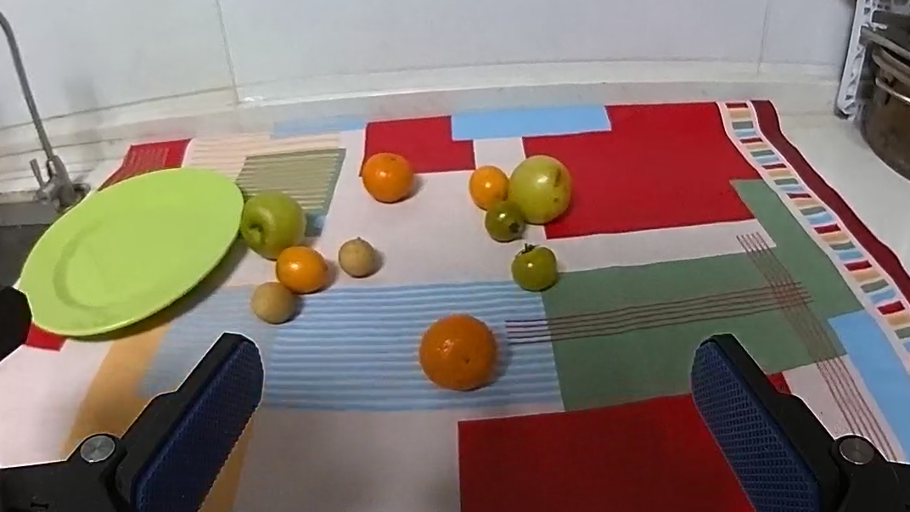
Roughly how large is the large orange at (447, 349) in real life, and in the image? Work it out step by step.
Physical size: about 3.9 cm
Opposite edges: (420, 344), (495, 359)
Size in the image = sqrt((495 - 420)^2 + (359 - 344)^2) = 76 px
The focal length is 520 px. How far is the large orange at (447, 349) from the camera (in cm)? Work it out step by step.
Distance = focal length * physical size / size in the image = 520 * 3.9 / 76 = 26.7 cm
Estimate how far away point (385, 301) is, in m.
0.329
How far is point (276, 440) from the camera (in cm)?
23.7
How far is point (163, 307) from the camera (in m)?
0.295
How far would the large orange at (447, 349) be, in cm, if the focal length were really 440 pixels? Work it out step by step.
Distance = focal length * physical size / size in the image = 440 * 3.9 / 76 = 22.6 cm
